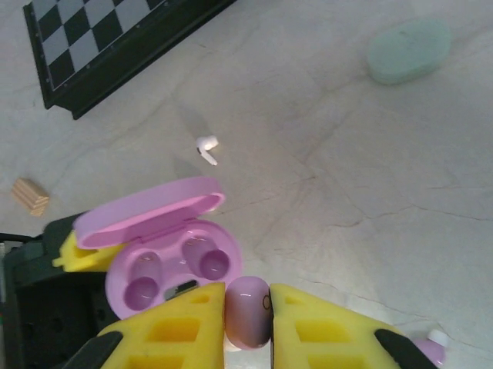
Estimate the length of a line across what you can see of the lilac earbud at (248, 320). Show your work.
Physical size: about 2.0 cm
Endpoints: (248, 277), (248, 349)
Apparent size = 349 - 277 = 72 px
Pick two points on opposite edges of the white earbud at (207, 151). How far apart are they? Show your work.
Physical size: about 2.5 cm
Endpoints: (207, 136), (207, 161)
Apparent size = 161 - 136 = 25 px
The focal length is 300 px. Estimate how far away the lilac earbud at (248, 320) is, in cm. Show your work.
Depth = focal length * physical size / apparent size = 300 * 2.0 / 72 = 8.3 cm
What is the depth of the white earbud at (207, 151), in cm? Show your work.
Depth = focal length * physical size / apparent size = 300 * 2.5 / 25 = 30.0 cm
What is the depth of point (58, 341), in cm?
14.3
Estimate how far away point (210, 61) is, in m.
0.338
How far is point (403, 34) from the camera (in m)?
0.237
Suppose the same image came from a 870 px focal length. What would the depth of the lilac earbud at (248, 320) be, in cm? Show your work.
Depth = focal length * physical size / apparent size = 870 * 2.0 / 72 = 24.2 cm
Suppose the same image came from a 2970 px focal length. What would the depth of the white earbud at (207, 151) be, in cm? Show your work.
Depth = focal length * physical size / apparent size = 2970 * 2.5 / 25 = 297.0 cm
